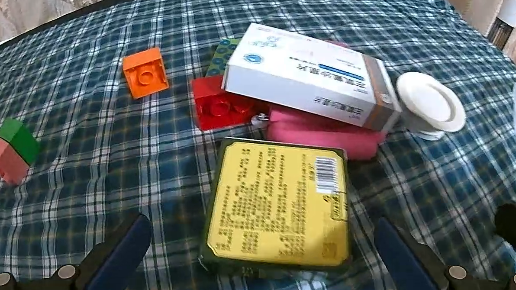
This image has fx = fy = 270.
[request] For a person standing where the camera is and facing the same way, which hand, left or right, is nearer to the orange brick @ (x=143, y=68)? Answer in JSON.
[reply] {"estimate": "left"}
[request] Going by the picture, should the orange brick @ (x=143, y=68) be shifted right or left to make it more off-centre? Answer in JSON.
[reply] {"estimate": "left"}
